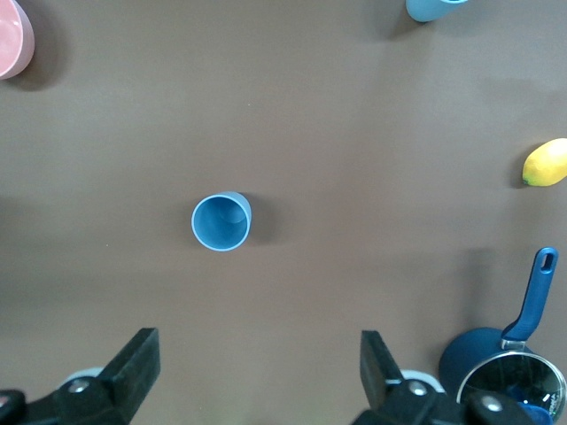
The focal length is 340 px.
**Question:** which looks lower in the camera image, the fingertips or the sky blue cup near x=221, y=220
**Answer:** The fingertips

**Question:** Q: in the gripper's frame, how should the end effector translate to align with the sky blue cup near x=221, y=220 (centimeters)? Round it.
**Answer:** Left: 9 cm / up: 0 cm

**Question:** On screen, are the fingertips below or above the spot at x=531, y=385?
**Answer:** Above

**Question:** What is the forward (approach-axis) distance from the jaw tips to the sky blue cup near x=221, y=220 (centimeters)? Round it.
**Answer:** 40 cm

